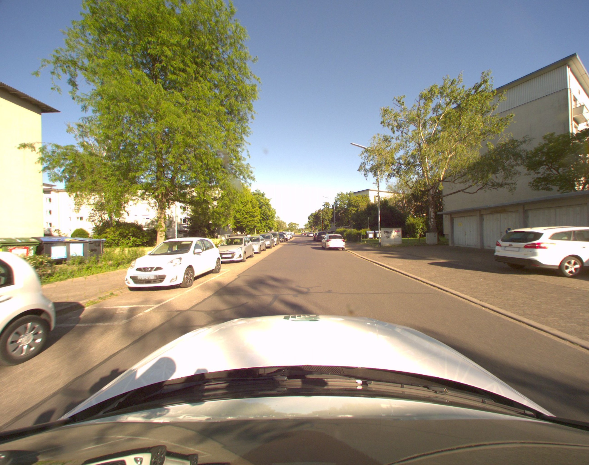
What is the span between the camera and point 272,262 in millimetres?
11561

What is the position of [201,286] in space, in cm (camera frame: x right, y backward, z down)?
(-294, -671, 166)

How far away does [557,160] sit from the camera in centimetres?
1742

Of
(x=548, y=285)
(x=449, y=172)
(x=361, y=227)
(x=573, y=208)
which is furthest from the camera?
(x=361, y=227)

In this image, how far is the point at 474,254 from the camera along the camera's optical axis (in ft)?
39.4

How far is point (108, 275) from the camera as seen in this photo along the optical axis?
842cm

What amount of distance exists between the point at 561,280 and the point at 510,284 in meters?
1.52

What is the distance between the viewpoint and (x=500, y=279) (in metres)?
6.50

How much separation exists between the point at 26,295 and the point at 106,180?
21679mm

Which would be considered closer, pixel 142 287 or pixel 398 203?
pixel 142 287

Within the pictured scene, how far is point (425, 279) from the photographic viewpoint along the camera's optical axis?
6983 mm

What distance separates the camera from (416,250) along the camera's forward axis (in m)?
15.2

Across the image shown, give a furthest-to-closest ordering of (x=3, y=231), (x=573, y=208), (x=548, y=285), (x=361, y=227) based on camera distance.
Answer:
(x=361, y=227)
(x=3, y=231)
(x=573, y=208)
(x=548, y=285)

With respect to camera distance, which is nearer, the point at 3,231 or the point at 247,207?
the point at 3,231

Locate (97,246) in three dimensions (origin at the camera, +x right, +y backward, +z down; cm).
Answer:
(-1036, -1136, 75)

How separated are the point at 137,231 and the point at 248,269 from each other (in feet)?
65.6

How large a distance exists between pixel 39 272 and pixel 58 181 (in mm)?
24110

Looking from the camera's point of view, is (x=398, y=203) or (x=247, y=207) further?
(x=398, y=203)

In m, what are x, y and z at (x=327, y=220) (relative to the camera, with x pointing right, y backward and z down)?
(10.19, -78.57, -3.83)

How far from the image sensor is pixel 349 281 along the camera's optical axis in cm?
688

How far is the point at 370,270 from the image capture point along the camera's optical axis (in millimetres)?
8816

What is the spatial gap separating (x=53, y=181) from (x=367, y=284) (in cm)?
2710

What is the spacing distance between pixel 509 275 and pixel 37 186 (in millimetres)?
32238
